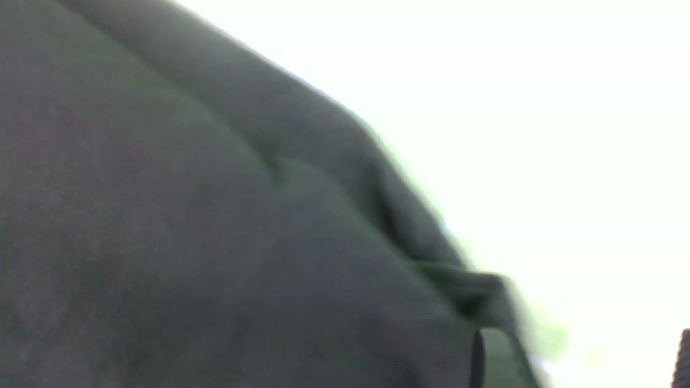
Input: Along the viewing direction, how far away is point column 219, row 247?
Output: 6 inches
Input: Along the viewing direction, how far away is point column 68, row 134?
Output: 6 inches
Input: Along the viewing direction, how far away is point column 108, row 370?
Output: 6 inches
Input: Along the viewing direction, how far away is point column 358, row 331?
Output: 6 inches
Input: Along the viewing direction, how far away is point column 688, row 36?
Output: 7 inches
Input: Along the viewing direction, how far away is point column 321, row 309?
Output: 6 inches
